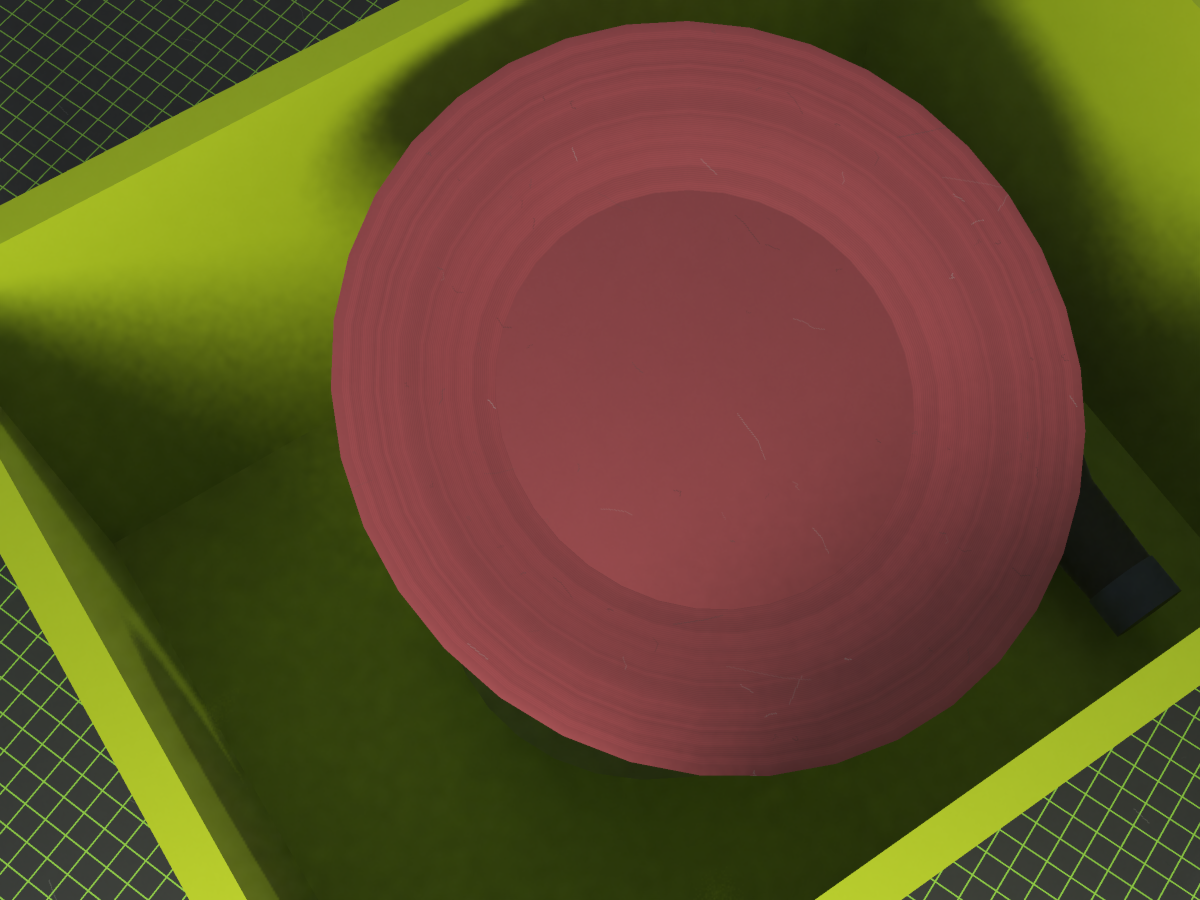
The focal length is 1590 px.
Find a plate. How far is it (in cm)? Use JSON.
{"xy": [707, 398], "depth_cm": 49.1}
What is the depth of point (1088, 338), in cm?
65.1
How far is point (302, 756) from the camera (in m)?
0.62
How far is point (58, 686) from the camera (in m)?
0.63
